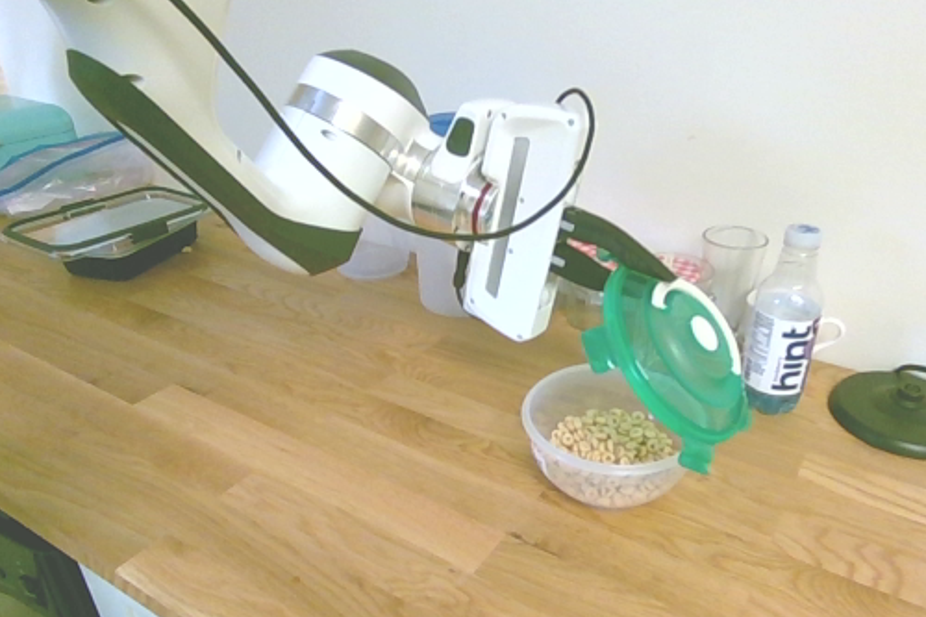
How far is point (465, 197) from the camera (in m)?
0.59
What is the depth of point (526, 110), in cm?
54.2
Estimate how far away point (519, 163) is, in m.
0.57
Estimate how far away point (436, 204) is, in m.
0.59
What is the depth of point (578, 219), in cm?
56.2
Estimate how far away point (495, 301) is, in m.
0.62
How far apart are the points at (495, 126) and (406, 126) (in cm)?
7.1
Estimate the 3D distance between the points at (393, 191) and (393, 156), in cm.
5.1
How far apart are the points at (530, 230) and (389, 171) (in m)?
0.12
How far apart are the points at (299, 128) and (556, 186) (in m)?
0.20
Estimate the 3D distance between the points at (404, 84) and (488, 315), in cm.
20.3
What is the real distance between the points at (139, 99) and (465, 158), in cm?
24.8
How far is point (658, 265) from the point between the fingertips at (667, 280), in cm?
1.5
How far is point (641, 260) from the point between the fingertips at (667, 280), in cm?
2.6
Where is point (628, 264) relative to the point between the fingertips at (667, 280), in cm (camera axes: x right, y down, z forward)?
-3.0, -1.3, 0.1
